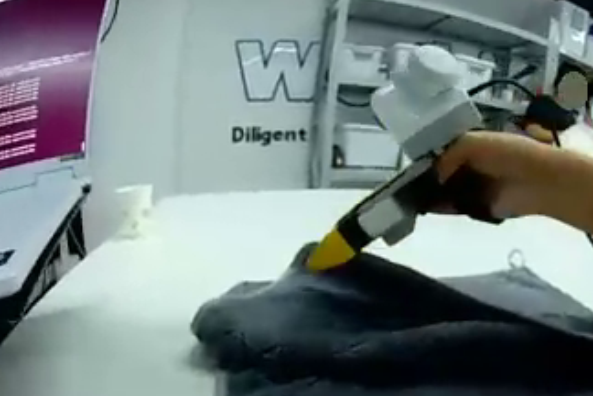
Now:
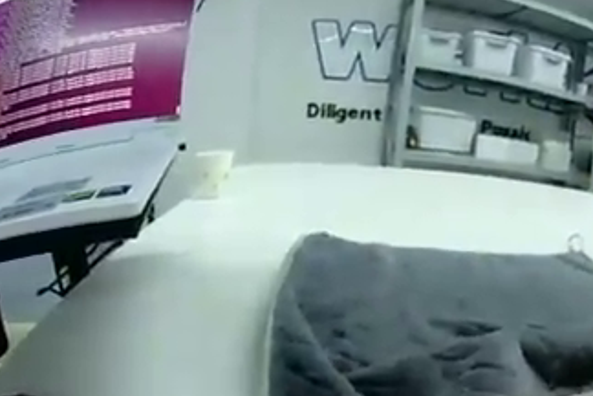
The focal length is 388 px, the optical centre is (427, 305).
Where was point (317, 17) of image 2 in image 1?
[240, 38]
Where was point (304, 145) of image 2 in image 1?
[230, 172]
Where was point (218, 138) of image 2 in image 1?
[140, 170]
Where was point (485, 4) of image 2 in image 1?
[409, 16]
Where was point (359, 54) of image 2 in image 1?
[282, 73]
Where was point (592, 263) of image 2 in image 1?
[536, 278]
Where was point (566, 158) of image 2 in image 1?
hidden
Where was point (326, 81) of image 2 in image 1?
[250, 103]
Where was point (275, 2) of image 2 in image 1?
[199, 24]
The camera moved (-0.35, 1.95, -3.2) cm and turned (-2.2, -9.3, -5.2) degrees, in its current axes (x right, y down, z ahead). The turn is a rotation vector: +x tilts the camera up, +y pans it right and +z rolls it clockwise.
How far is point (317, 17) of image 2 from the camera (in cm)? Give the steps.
In image 1: (240, 38)
Lens distortion: too large to triangulate
Depth by eye ≈ 204.6 cm
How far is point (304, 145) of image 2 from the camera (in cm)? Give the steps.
In image 1: (230, 172)
Lens distortion: too large to triangulate
Depth by eye ≈ 246.3 cm
